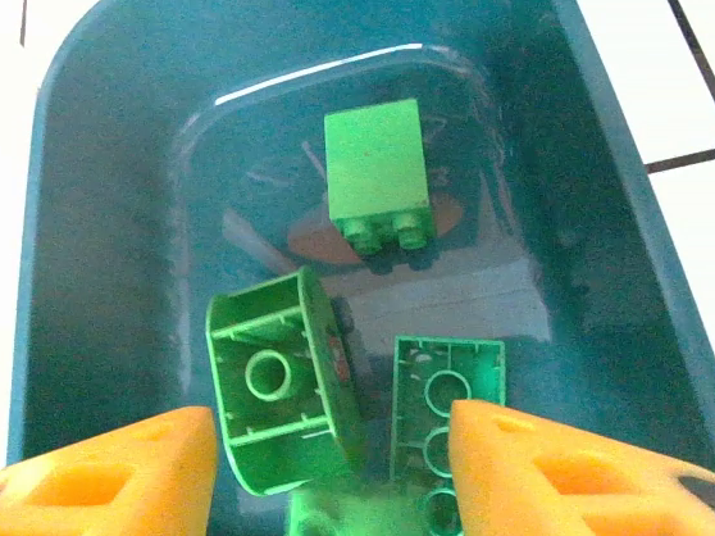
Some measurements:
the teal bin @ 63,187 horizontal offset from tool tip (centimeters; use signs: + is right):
-9
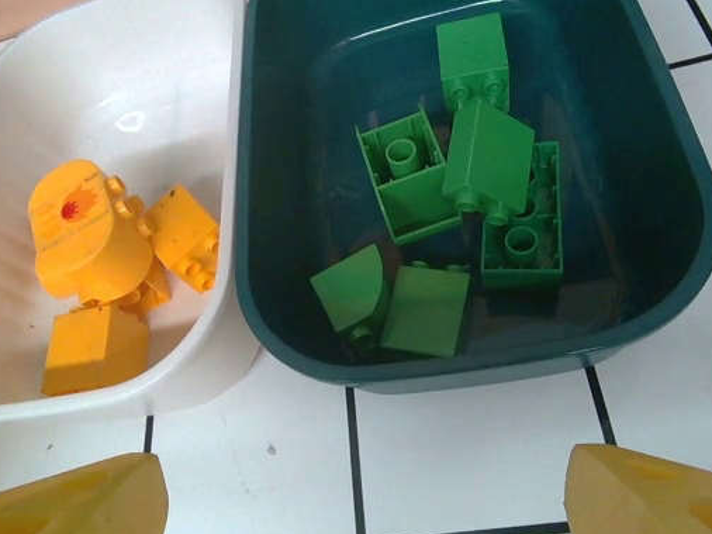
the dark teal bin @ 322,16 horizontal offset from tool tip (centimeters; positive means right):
-2
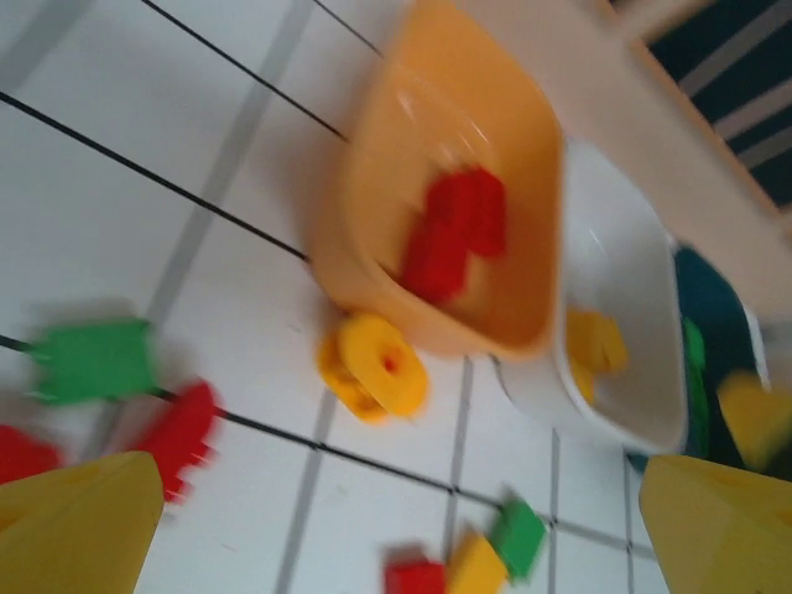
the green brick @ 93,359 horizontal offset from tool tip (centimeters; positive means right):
-12
